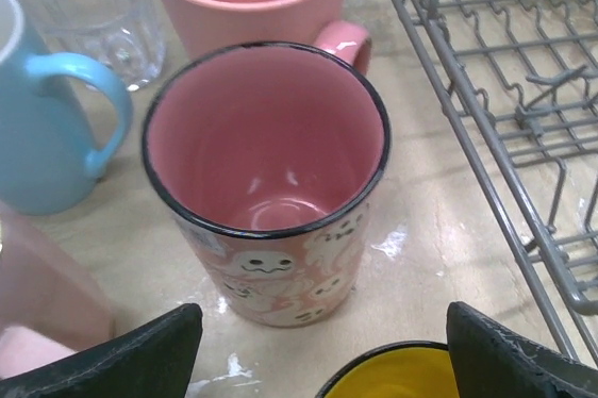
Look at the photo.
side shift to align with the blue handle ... left by 10.7 cm
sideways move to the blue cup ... left by 14.6 cm
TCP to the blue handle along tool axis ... 9.7 cm
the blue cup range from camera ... 21.7 cm
